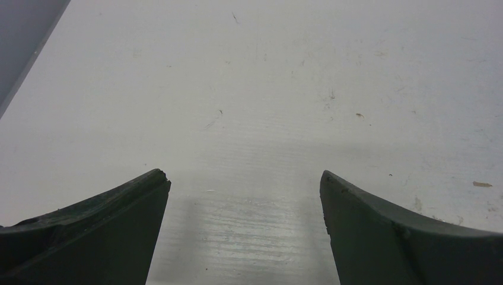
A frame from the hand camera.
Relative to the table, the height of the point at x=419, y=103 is 0.0 centimetres.
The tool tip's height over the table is 4.2 centimetres.
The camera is 18.3 centimetres above the table.
